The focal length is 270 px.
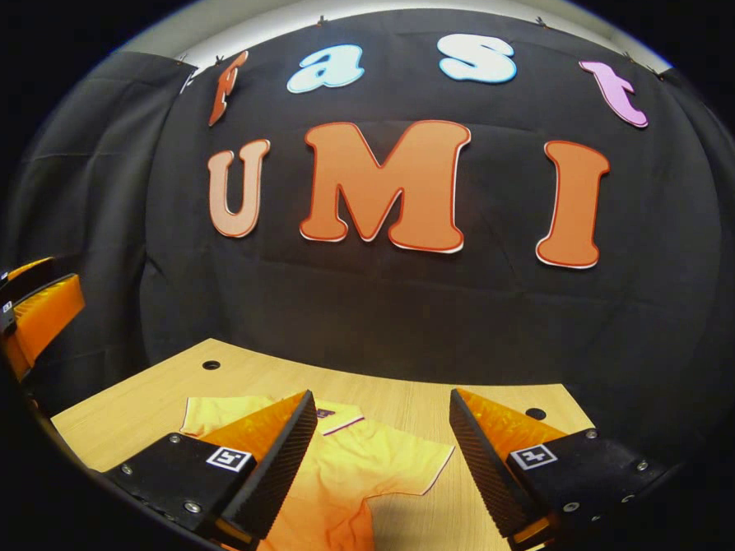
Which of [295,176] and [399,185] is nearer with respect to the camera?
[399,185]

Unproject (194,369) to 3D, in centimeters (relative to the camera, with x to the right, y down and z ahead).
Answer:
(-48.0, 29.0, 57.1)

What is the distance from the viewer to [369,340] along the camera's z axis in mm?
649

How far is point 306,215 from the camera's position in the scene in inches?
24.26

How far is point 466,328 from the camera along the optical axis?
579 millimetres

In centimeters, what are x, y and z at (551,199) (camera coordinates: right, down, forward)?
(39.8, -19.0, 45.0)

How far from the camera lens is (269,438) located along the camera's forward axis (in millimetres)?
89

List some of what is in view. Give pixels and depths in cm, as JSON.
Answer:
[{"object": "spread shirt", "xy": [360, 478], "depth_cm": 29.3}]

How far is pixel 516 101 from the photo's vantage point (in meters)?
0.408

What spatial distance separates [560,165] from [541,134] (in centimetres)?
9.2

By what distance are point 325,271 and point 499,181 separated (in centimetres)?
46.4

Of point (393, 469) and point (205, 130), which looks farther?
point (205, 130)

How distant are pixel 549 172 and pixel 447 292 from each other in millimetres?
395

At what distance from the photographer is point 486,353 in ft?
1.907

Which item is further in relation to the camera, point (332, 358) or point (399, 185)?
point (332, 358)

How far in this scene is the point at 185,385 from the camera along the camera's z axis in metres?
0.487

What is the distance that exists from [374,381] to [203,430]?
0.446 metres

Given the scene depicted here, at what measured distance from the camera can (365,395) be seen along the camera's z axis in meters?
0.572
